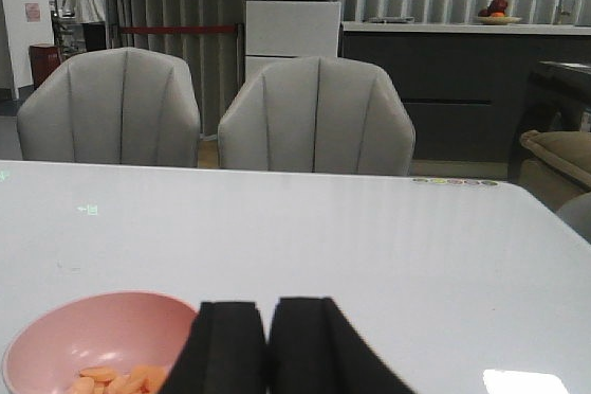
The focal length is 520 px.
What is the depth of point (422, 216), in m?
0.74
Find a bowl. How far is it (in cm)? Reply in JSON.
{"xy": [121, 330], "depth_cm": 41.5}
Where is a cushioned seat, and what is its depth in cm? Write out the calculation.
Position in the image: (113, 107)
Opposite edges: (26, 102), (197, 108)
Apparent size = √((197 − 26)² + (108 − 102)²) = 171 px
Real size ≈ 43.9 cm
Distance from the camera = focal length × real size ÷ apparent size = 520 × 43.9 ÷ 171 = 133.5 cm
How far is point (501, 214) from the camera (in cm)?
75.5
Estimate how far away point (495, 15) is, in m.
3.12
